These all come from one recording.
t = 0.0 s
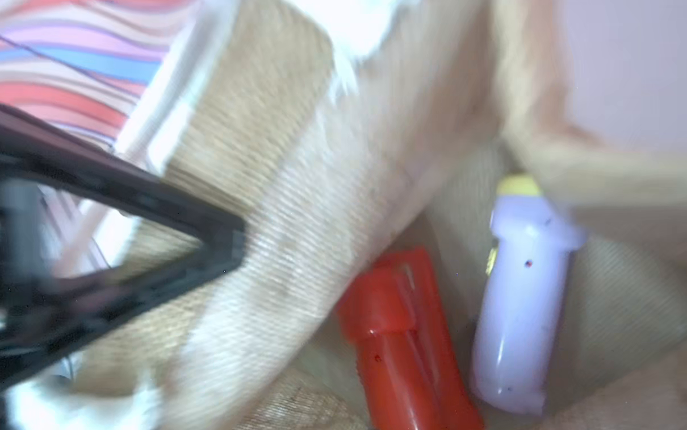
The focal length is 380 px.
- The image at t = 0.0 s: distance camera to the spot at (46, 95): 37 cm.
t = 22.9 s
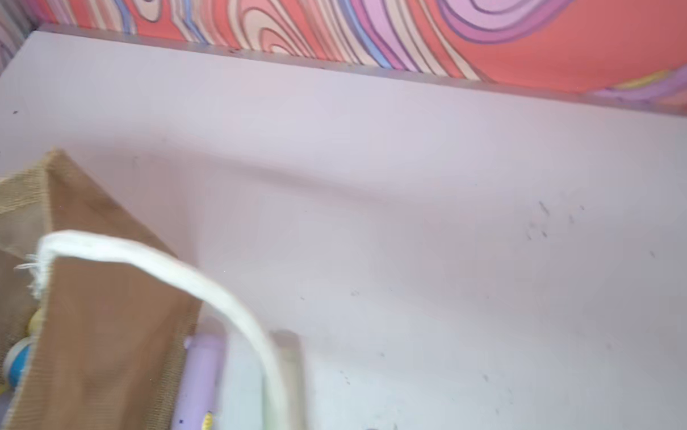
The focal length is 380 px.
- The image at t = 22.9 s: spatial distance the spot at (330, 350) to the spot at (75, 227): 27 cm.
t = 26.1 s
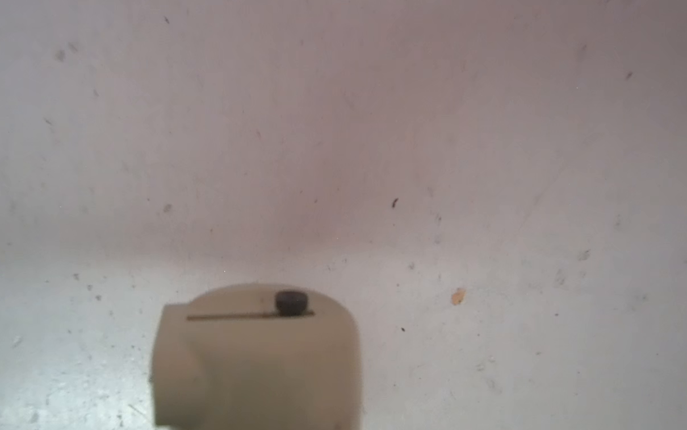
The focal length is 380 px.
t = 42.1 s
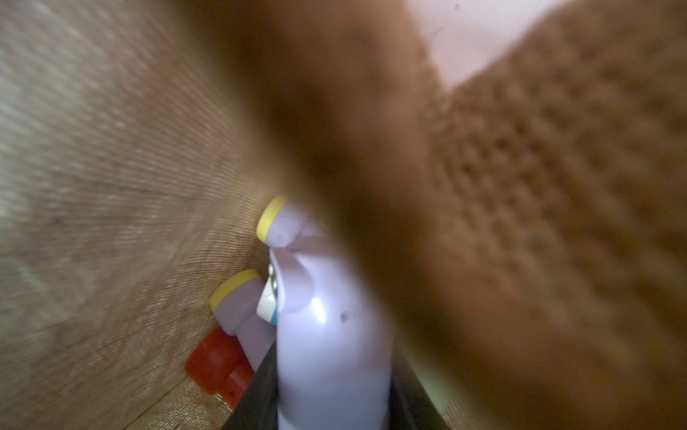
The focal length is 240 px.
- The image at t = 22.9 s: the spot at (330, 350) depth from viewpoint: 39 cm.
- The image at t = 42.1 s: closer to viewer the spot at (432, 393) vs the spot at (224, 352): The spot at (432, 393).
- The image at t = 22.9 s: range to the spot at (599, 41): 53 cm.
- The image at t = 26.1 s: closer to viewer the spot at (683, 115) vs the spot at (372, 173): The spot at (372, 173).
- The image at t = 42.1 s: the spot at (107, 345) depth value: 12 cm.
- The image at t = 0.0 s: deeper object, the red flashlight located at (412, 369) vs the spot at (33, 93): The spot at (33, 93).
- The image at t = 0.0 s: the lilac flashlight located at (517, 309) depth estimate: 24 cm.
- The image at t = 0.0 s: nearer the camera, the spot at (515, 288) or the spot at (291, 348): The spot at (291, 348).
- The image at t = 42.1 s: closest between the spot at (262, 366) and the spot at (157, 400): The spot at (262, 366).
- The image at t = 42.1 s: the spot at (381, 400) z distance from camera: 7 cm.
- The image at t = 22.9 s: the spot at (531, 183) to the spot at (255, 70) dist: 40 cm.
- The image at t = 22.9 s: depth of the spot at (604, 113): 57 cm.
